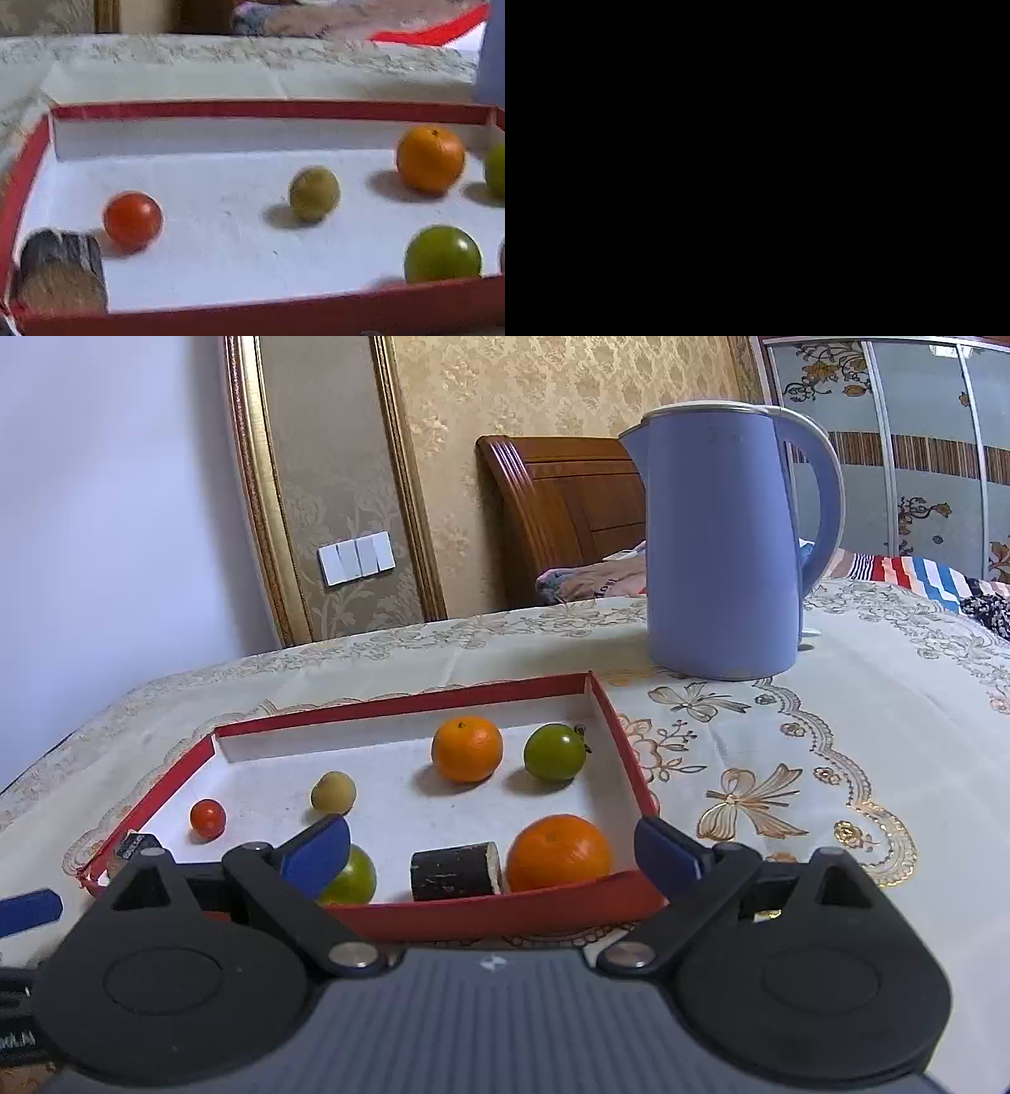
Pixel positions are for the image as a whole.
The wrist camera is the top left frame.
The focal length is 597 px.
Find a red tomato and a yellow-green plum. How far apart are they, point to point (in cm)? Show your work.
Red tomato: at (133, 219), depth ~ 26.8 cm
Yellow-green plum: at (313, 194), depth ~ 29.4 cm
Offset across the image ~ 8.8 cm
Depth offset = 29.4 - 26.8 = 2.6 cm
Total distance = sqrt(offset across the image**2 + depth offset**2) = sqrt(8.8**2 + 2.6**2) = 9.2 cm
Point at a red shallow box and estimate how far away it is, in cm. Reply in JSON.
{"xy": [272, 334], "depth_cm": 20.1}
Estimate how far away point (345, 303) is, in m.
0.197
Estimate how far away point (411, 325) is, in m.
0.212
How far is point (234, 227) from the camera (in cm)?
29.7
